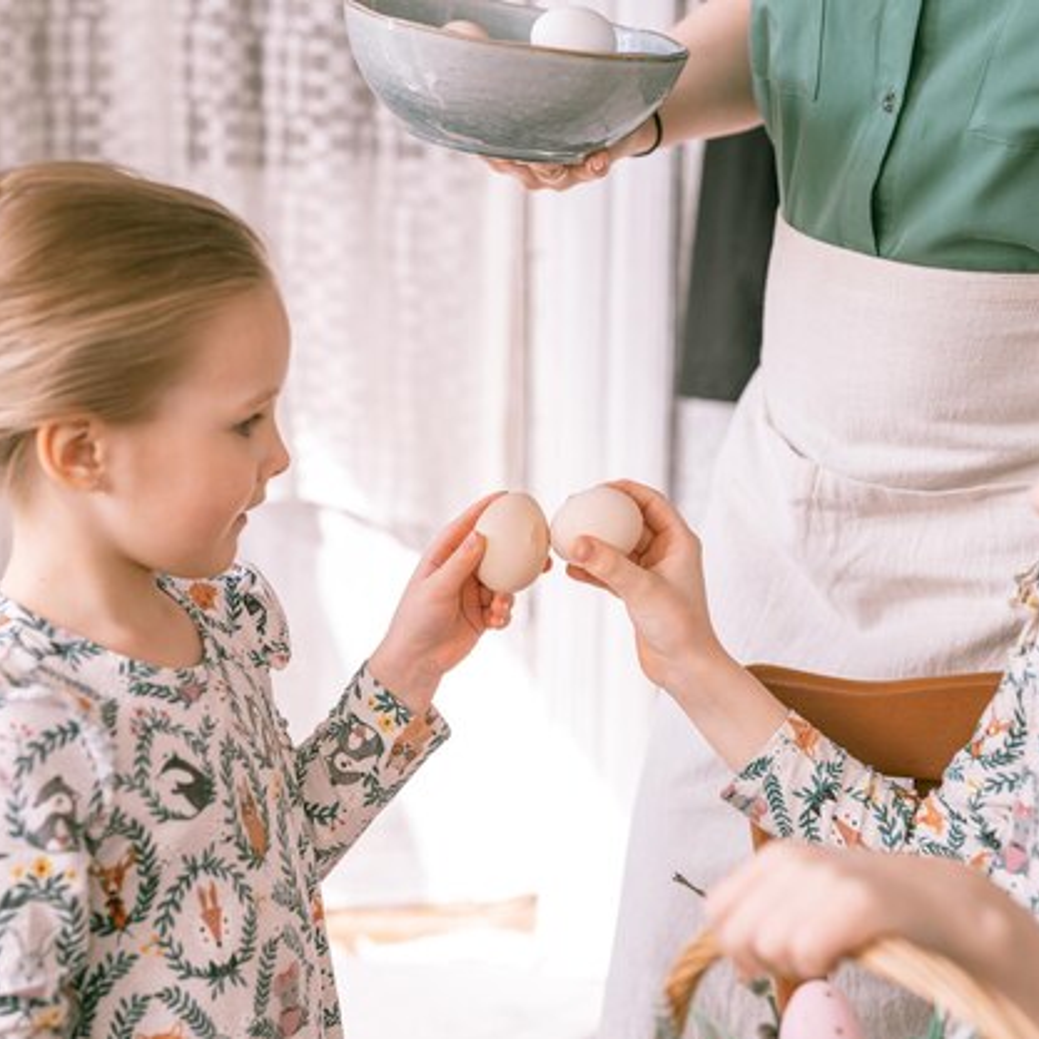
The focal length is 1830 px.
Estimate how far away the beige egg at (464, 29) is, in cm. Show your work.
Edges: (441, 26), (487, 34)
Physical span ≈ 3.6 cm
Span in the image = √((487 - 441)² + (34 - 26)²) = 47 px
Depth = focal length · physical span / span in the image = 1830 · 3.6 / 47 = 140.2 cm
